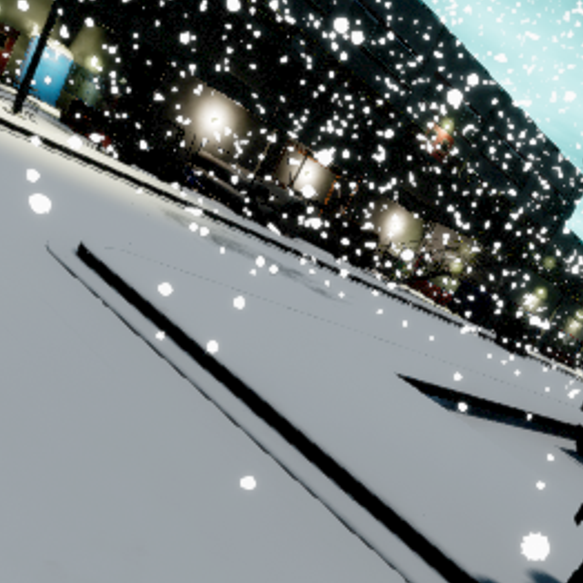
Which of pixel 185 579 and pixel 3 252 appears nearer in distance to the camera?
pixel 185 579

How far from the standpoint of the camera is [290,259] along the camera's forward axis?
27.9 meters

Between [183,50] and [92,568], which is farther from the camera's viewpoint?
[183,50]

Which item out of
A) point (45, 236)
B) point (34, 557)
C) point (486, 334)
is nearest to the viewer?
point (34, 557)

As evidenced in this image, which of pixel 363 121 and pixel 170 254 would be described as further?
pixel 363 121

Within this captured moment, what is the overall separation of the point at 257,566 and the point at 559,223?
63143mm

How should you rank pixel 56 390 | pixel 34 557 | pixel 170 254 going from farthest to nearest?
pixel 170 254 → pixel 56 390 → pixel 34 557

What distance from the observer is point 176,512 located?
16.5 ft

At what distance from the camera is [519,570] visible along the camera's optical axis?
20.1ft

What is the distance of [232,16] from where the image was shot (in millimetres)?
36192

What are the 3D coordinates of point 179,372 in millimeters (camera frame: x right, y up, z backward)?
(-1202, -955, -8168)

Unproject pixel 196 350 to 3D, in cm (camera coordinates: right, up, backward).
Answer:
(-107, -75, -868)

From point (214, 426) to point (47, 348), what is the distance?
66.0 inches

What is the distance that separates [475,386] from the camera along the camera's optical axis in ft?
56.1

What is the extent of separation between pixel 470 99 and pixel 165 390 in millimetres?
46358

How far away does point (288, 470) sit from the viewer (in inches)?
264

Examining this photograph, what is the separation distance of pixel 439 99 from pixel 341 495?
4486cm

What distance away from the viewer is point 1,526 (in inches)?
160

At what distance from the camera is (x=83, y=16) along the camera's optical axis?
127 feet

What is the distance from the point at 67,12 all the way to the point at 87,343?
124 feet

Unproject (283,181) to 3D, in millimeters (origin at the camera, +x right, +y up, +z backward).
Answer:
(-131, 6011, -43100)

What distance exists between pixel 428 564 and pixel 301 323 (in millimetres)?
7931

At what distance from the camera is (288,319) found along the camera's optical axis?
43.6 ft
